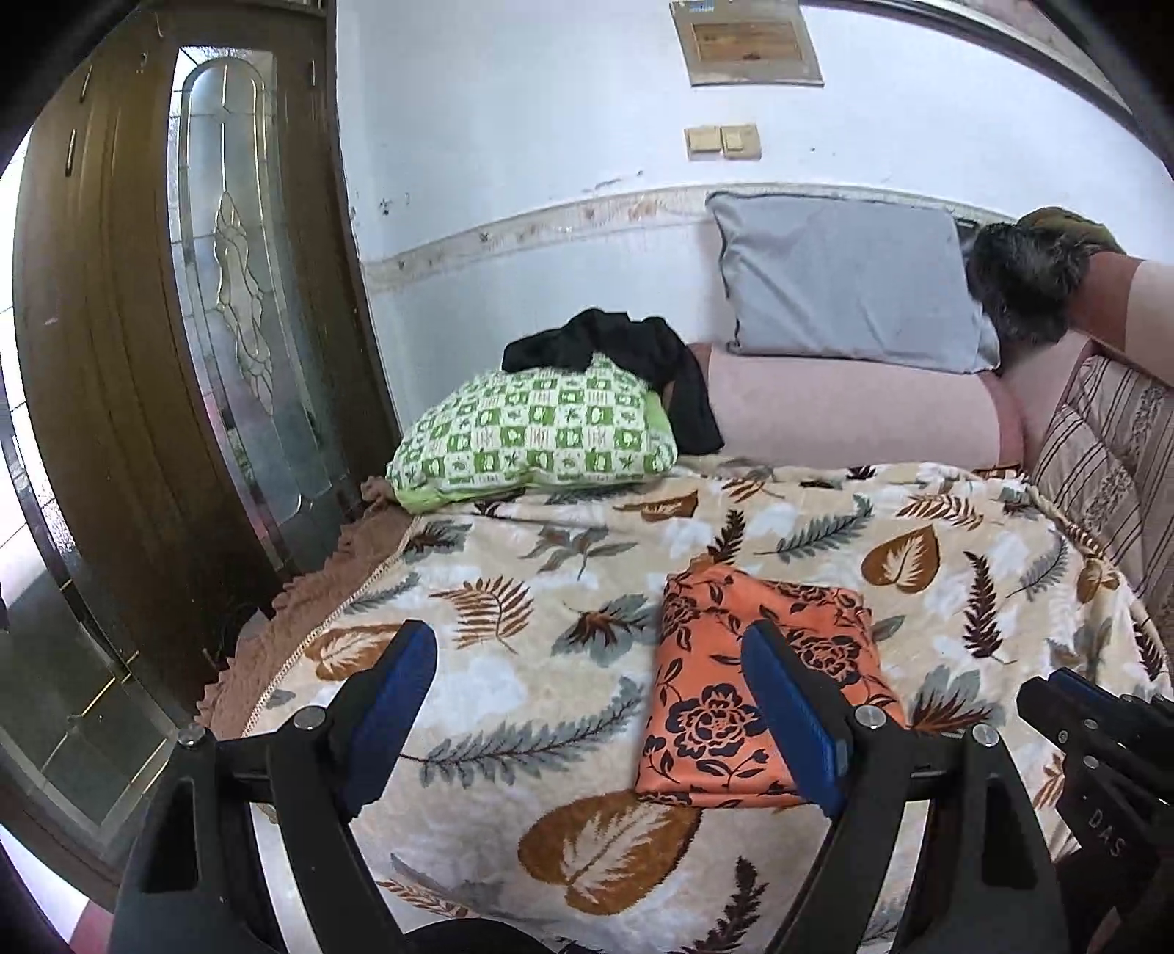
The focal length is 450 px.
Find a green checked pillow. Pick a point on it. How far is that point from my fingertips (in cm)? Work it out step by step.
Where the fingertips would meet: at (584, 621), depth ≈ 13.1 cm
Green checked pillow: at (540, 425), depth ≈ 74.6 cm
Ahead = object depth − fingertip depth = 74.6 − 13.1 = 61.5 cm
Right of the fingertips ≈ -7.5 cm
Down from the fingertips ≈ -16.6 cm
Distance = √(ahead² + right² + down²) = √(61.5² + (-7.5)² + (-16.6)²) = 64.1 cm
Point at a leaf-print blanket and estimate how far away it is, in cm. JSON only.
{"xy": [507, 813], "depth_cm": 31.8}
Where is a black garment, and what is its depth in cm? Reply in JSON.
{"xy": [646, 349], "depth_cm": 83.6}
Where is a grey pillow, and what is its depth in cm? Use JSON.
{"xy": [821, 276], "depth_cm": 74.6}
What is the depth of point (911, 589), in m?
0.481
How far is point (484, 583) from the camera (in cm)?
62.5
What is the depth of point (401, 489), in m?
0.770
